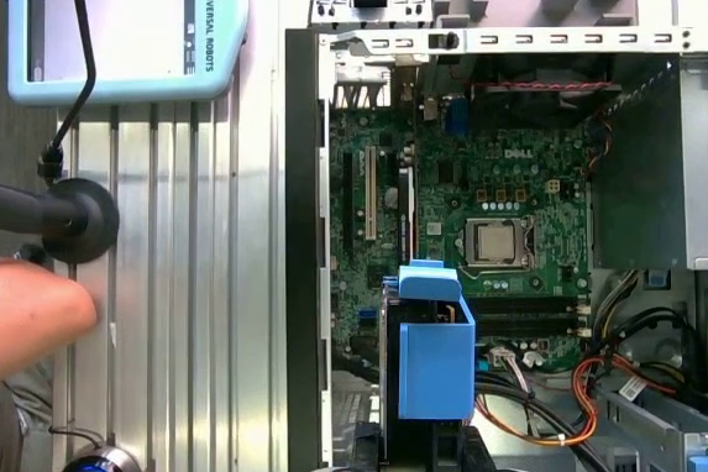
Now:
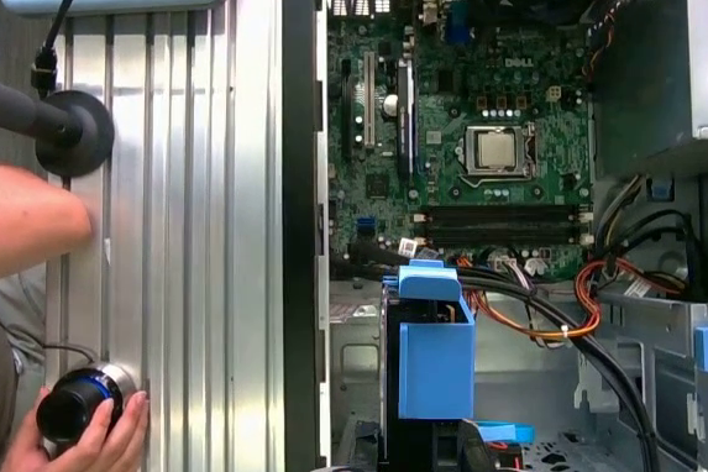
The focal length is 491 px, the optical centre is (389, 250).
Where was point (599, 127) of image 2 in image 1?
[597, 216]
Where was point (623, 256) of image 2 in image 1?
[620, 346]
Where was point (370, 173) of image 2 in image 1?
[371, 264]
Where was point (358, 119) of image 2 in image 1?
[360, 212]
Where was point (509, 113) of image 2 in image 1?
[509, 205]
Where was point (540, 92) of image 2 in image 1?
[539, 183]
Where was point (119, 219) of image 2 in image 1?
[124, 303]
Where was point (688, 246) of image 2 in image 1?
[684, 336]
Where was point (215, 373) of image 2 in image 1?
[219, 457]
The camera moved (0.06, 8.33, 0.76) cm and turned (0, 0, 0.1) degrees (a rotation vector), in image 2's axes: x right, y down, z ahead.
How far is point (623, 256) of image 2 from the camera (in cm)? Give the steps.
In image 1: (620, 346)
Lens distortion: small
Corrected for the turn = (620, 346) rotated by (0, 0, -0.1) degrees = (620, 346)
Disparity in y = 346 − 256 = 90 px
Pixels from centre = 346 − 250 = 96 px
Depth = (focal length × move down − pixels from centre × move ahead) / disparity = (491 × 8.33 − 96 × 0.76) / 90 = (4090.03 − 72.96) / 90 = 4017.07 / 90 = 44.6 cm
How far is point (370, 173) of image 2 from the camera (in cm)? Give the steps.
In image 1: (371, 264)
Lens distortion: small
Corrected for the turn = (371, 264) rotated by (0, 0, -0.1) degrees = (371, 264)
Disparity in y = 264 − 173 = 91 px
Pixels from centre = 264 − 250 = 14 px
Depth = (focal length × move down − pixels from centre × move ahead) / disparity = (491 × 8.33 − 14 × 0.76) / 91 = (4090.03 − 10.64) / 91 = 4079.39 / 91 = 44.8 cm
